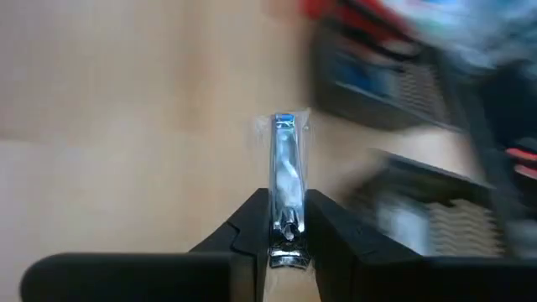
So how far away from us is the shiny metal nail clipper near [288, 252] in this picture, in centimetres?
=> 9.0 centimetres
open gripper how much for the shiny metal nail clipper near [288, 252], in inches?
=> 0.5 inches
